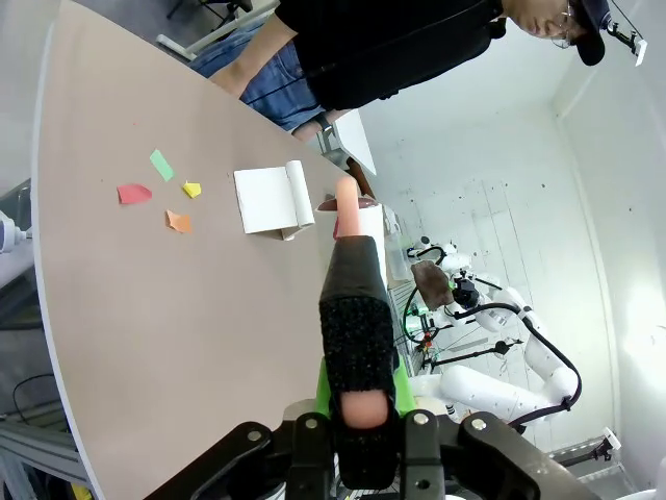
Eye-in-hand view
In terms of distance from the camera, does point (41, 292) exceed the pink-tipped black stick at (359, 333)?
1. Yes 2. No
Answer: 1. Yes
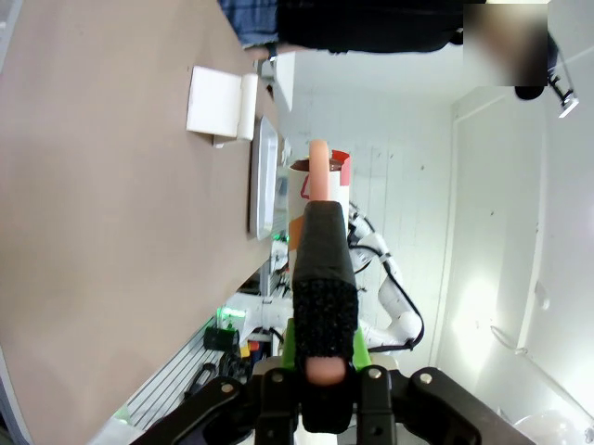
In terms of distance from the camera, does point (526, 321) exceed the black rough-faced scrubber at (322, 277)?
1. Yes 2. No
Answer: 1. Yes
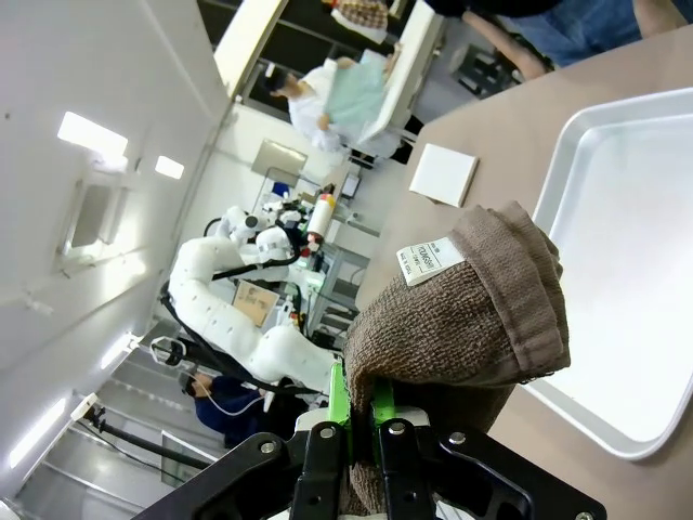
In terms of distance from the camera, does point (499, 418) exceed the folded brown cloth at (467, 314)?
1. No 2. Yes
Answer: 2. Yes
